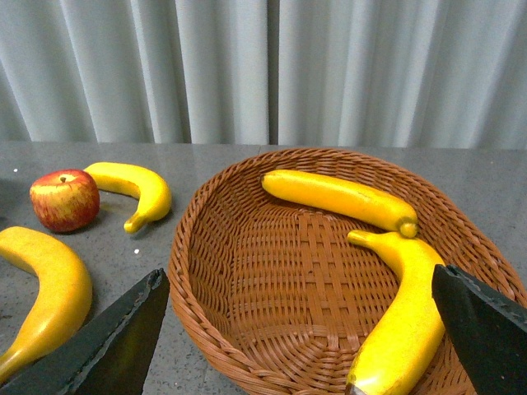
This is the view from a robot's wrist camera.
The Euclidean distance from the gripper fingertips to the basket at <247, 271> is 9 inches.
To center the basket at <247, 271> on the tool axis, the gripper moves 1 inch to the left and 6 inches down.
